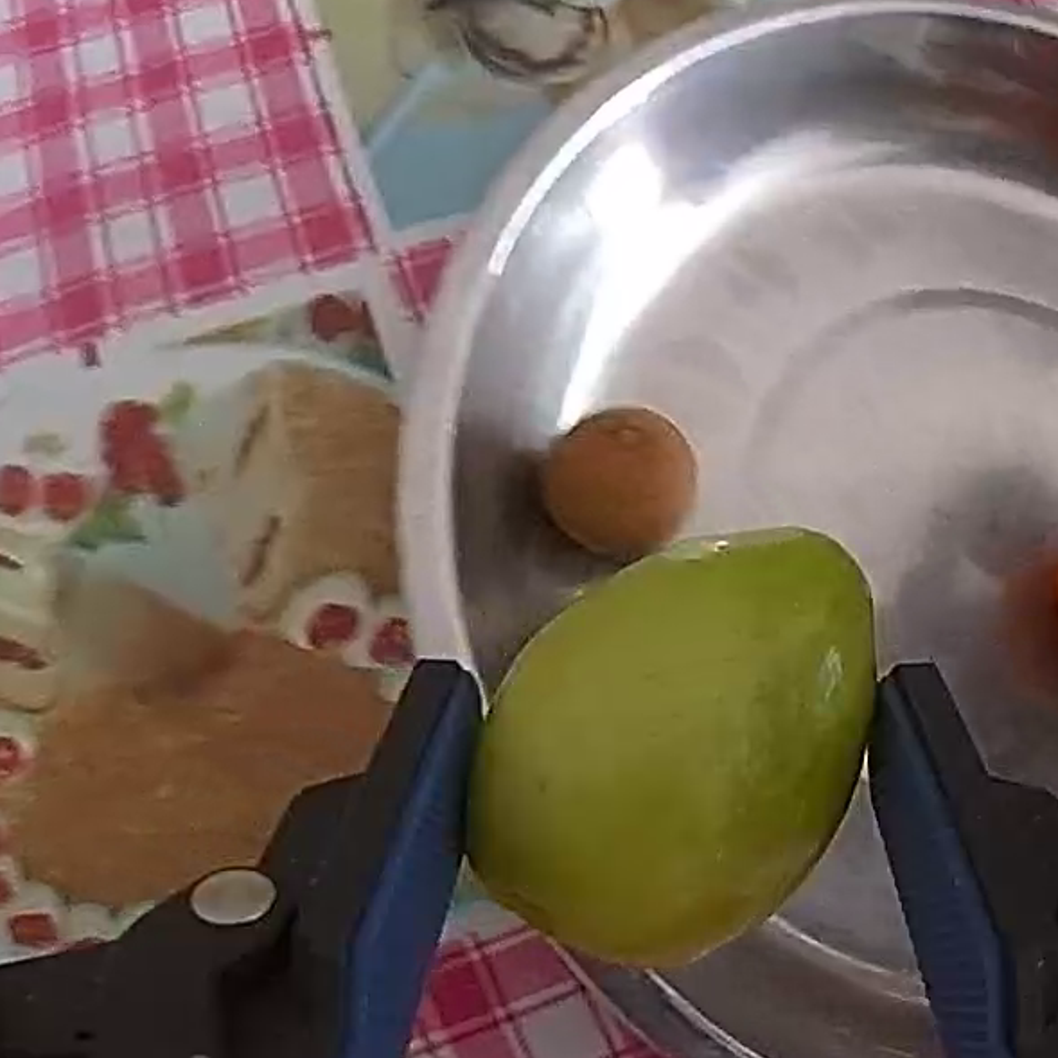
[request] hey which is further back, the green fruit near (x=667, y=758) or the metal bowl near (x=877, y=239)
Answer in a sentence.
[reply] Comparing the green fruit near (x=667, y=758) with the metal bowl near (x=877, y=239), the object at greater depth is the metal bowl.
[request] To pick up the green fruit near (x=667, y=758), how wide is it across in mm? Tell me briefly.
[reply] The width of the green fruit near (x=667, y=758) is 38 millimetres.
